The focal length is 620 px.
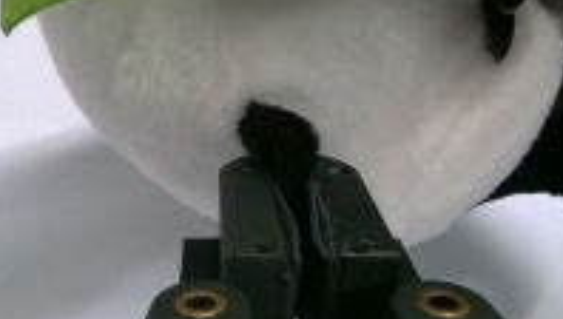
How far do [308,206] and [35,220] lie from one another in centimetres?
12.0

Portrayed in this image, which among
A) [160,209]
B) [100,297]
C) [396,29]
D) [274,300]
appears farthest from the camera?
[160,209]

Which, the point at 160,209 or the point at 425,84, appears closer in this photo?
the point at 425,84

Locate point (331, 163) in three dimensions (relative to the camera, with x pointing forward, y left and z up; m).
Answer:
(0.101, -0.008, -0.001)

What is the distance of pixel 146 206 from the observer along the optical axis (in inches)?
8.27

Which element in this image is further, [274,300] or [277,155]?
[277,155]

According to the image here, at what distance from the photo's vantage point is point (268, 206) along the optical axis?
0.297 ft

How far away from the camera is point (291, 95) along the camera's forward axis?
0.335 feet

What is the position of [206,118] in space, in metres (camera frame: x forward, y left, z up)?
(0.104, 0.013, 0.007)

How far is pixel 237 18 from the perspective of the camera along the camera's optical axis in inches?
3.87

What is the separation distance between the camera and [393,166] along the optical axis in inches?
4.60

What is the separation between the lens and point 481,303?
0.245 ft

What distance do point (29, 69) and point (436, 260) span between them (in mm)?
180

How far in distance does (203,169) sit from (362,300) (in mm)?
46

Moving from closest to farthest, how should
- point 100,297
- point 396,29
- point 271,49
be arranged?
point 271,49, point 396,29, point 100,297

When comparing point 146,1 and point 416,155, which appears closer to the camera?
point 146,1

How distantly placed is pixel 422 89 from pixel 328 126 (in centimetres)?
2.1

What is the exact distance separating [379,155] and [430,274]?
154mm

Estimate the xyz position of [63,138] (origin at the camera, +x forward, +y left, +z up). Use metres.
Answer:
(0.213, 0.077, 0.008)

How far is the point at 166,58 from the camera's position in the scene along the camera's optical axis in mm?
99

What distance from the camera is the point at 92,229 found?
193mm

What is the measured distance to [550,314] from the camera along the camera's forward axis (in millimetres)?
273
